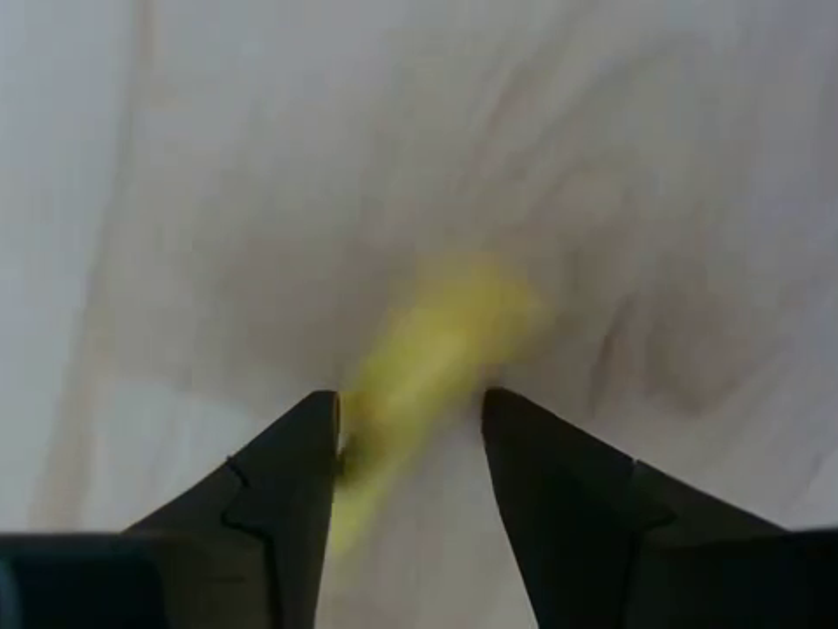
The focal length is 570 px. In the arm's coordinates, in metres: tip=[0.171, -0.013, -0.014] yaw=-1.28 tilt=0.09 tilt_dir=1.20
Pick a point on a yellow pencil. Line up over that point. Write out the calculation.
Yellow pencil: at (416, 357)
Going straight down, the gripper lands at: (416, 403)
Offset right in the picture ≈ 0.000 m
Offset up in the picture ≈ 0.009 m
Picture right, in the arm's axes = (cos(yaw), sin(yaw)) = (cos(-1.28), sin(-1.28)) = (0.287, -0.958)
Picture up, in the arm's axes = (-sin(yaw), cos(yaw)) = (0.958, 0.287)
Move = offset right · picture right + offset up · picture up = 0.000 · (0.287, -0.958) + 0.009 · (0.958, 0.287) = (0.009, 0.003) m
New position = tip + move = (0.171, -0.013) + (0.009, 0.003) = (0.180, -0.010) m
Distance to move = √(0.009² + 0.003²) = 0.009 m
Lined up before moving (within 0.02 m)? 0.009 < 0.02, so yes
